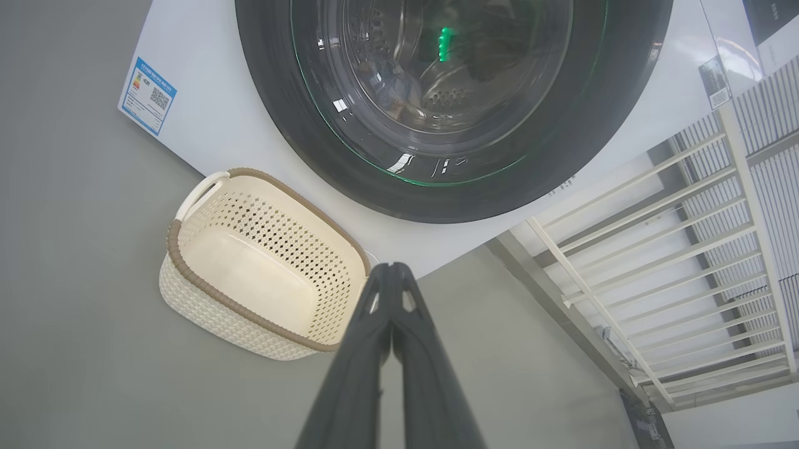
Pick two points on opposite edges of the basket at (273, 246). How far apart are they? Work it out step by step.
True size ≈ 22.7 cm
Edge pixels: (228, 340), (298, 195)
Size in the image = √((298 - 228)² + (340 - 195)²) = 161 px
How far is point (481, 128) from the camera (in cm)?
41.1
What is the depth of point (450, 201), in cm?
43.1
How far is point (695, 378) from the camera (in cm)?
197.3
